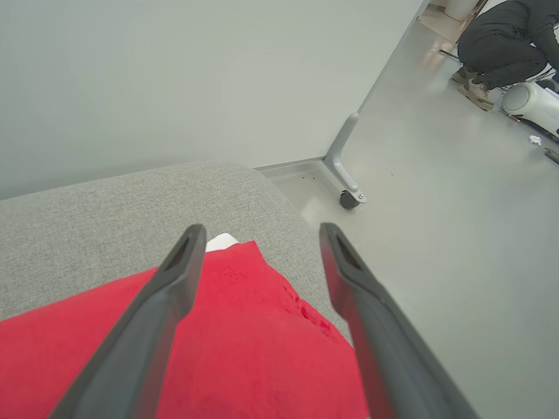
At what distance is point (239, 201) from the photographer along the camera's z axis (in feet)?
1.095

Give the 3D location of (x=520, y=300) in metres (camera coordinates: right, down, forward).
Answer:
(0.732, 0.278, 0.923)

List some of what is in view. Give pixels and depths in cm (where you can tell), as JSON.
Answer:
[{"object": "garment", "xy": [239, 344], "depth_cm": 17.9}, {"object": "person", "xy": [507, 40], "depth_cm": 187.9}, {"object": "pale floor", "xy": [460, 244], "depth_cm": 99.7}, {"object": "wheeled metal leg", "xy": [345, 174]}]

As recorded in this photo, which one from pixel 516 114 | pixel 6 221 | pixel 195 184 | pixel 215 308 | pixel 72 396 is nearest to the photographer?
pixel 72 396

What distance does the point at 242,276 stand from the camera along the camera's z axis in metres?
0.225

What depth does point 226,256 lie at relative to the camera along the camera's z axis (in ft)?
0.770

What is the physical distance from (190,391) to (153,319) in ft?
0.348

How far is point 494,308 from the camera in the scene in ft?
2.837

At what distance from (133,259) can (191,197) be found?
0.319ft

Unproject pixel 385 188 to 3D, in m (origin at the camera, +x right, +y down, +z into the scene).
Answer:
(0.372, -0.073, 1.060)

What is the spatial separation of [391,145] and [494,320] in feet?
2.374

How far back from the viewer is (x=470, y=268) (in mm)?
943

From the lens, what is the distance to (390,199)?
1.032 meters

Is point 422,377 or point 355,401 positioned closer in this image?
point 422,377

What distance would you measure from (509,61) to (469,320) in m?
1.974

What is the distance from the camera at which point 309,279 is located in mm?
298

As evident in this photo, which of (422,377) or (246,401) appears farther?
(246,401)

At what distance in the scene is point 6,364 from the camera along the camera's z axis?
0.384ft
